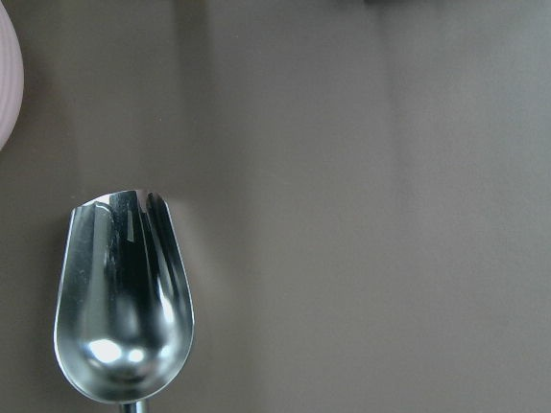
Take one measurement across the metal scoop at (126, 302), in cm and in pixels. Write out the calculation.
Real size ≈ 14.7 cm
Edge pixels: (114, 402), (141, 189)
Apparent size = √((141 - 114)² + (402 - 189)²) = 215 px
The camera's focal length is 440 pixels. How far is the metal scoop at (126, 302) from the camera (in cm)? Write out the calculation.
Depth = focal length · real size / apparent size = 440 · 14.7 / 215 = 30.1 cm
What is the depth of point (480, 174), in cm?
32.6
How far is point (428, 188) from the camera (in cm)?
32.7
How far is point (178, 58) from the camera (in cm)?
32.6
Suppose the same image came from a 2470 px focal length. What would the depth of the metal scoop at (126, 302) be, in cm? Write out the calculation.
Depth = focal length · real size / apparent size = 2470 · 14.7 / 215 = 168.9 cm
